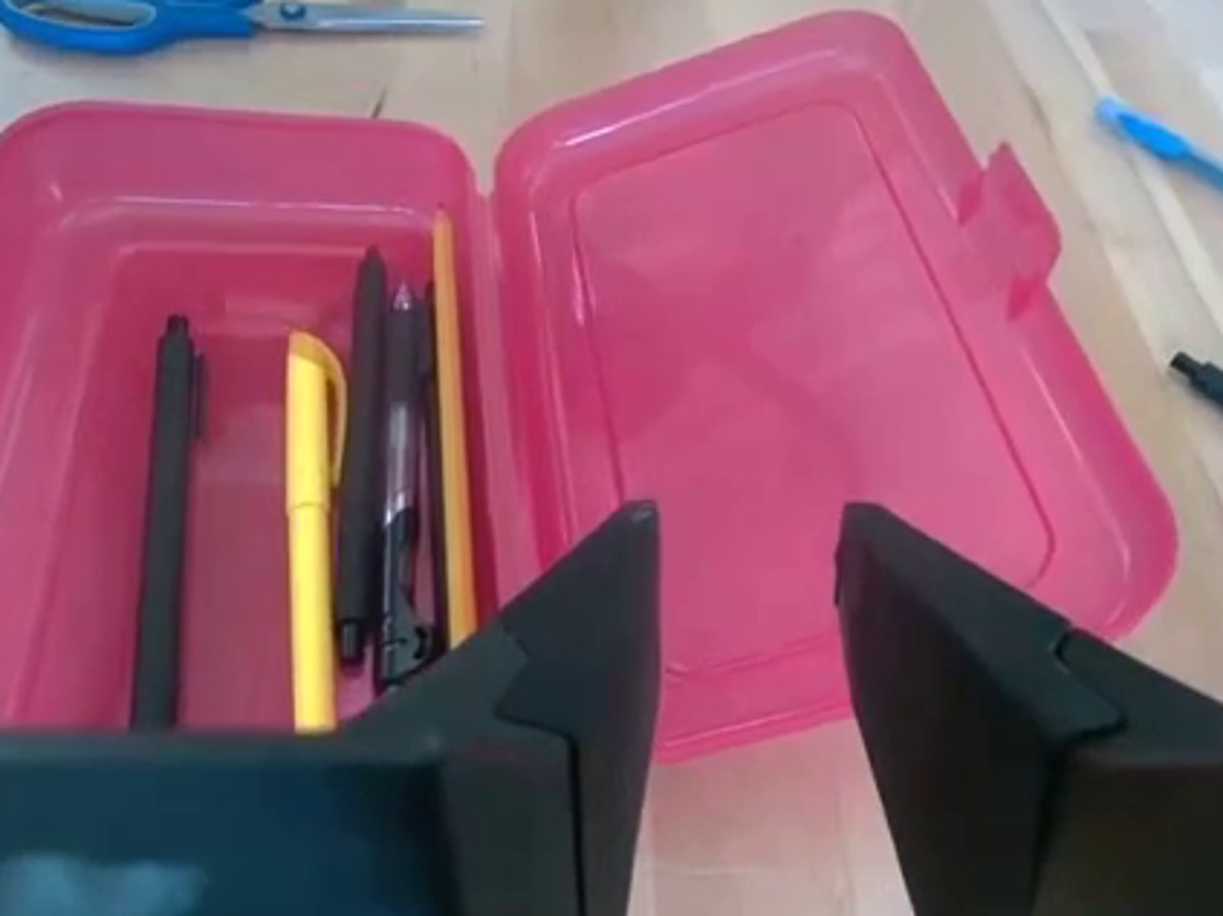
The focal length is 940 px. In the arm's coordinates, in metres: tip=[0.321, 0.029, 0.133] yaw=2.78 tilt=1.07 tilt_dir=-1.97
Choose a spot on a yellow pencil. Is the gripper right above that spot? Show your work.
Yellow pencil: pixel (455, 507)
Going straight down, the gripper lands at: (664, 881)
Error right in the image ≈ -0.059 m
Error up in the image ≈ 0.087 m
Image right, in the arm's axes = (cos(yaw), sin(yaw)) = (cos(2.78), sin(2.78)) = (-0.935, 0.354)
Image up, in the arm's axes = (-sin(yaw), cos(yaw)) = (-0.354, -0.935)
Move = error right × image right + error up × image up = -0.059 × (-0.935, 0.354) + 0.087 × (-0.354, -0.935) = (0.024, -0.102) m
Goal = tip + move = (0.321, 0.029) + (0.024, -0.102) = (0.345, -0.073) m
Length of the move = √(0.024² + (-0.102)²) = 0.105 m
Lined up (within 0.02 m)? 0.105 ≥ 0.02, so no
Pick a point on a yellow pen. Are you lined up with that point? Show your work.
Yellow pen: pixel (313, 374)
Going straight down, the gripper lands at: (664, 881)
Error right in the image ≈ -0.104 m
Error up in the image ≈ 0.126 m
Image right, in the arm's axes = (cos(yaw), sin(yaw)) = (cos(2.78), sin(2.78)) = (-0.935, 0.354)
Image up, in the arm's axes = (-sin(yaw), cos(yaw)) = (-0.354, -0.935)
Move = error right × image right + error up × image up = -0.104 × (-0.935, 0.354) + 0.126 × (-0.354, -0.935) = (0.053, -0.155) m
Goal = tip + move = (0.321, 0.029) + (0.053, -0.155) = (0.374, -0.126) m
Length of the move = √(0.053² + (-0.155)²) = 0.164 m
Lined up (within 0.02 m)? 0.164 ≥ 0.02, so no
